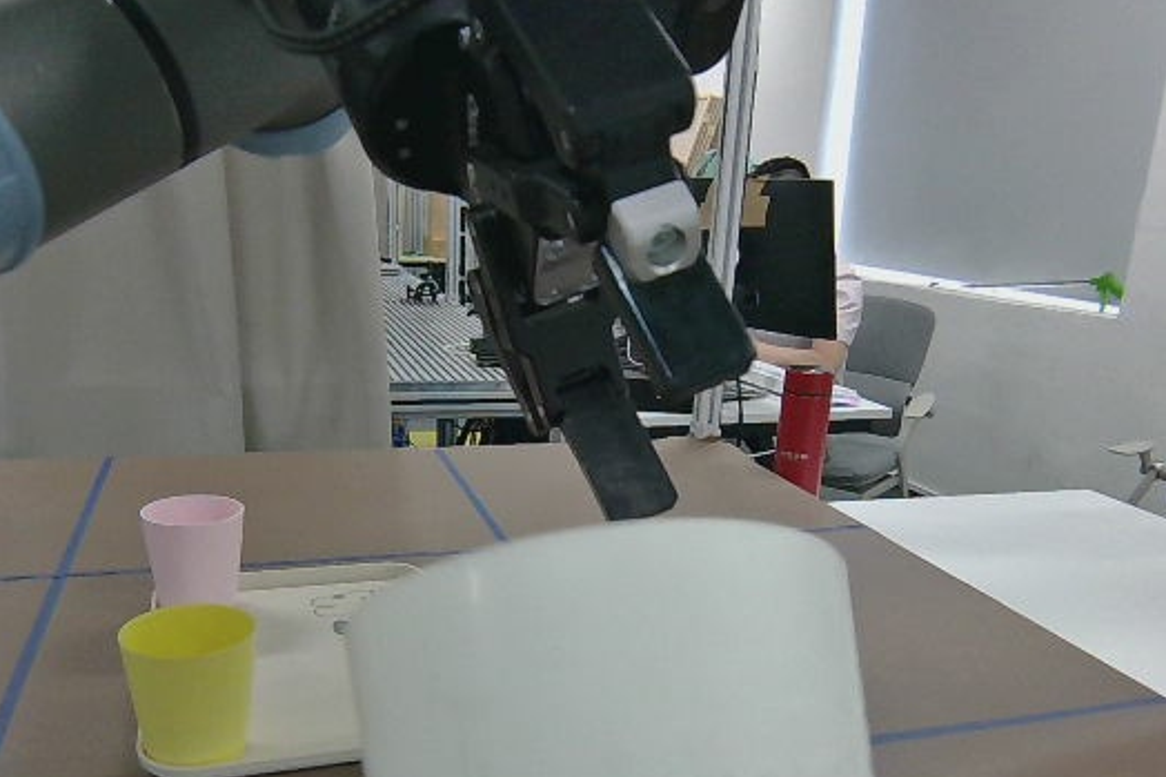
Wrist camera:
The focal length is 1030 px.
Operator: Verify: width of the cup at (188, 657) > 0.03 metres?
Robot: Yep.
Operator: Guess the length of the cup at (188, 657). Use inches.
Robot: 3.8
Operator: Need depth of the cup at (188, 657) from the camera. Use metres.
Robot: 0.579
